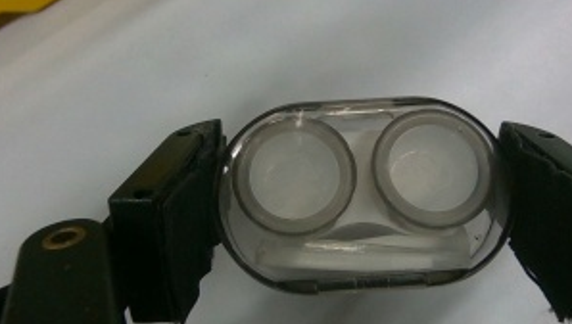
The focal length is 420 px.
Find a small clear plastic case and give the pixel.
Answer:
(361,194)

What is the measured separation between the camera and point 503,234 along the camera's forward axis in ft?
0.252

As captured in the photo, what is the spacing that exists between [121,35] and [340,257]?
13.1 cm

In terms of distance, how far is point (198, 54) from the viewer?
15.8 cm

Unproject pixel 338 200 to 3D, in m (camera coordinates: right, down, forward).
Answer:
(0.010, 0.007, 0.076)

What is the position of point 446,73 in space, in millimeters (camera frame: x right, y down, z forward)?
(59, -32, 146)

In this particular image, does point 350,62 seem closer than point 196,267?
No

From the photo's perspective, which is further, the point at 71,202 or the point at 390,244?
the point at 71,202

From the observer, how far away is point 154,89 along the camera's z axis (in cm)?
15.5

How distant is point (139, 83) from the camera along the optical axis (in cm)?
15.7

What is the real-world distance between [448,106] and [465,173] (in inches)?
0.52

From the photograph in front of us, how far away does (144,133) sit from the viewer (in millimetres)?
151

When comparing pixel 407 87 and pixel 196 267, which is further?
pixel 407 87

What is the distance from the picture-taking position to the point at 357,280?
75 mm

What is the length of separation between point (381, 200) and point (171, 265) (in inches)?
1.49

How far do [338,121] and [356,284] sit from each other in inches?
1.18

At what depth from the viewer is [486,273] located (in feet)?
0.419

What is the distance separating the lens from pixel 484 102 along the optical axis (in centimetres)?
14.2
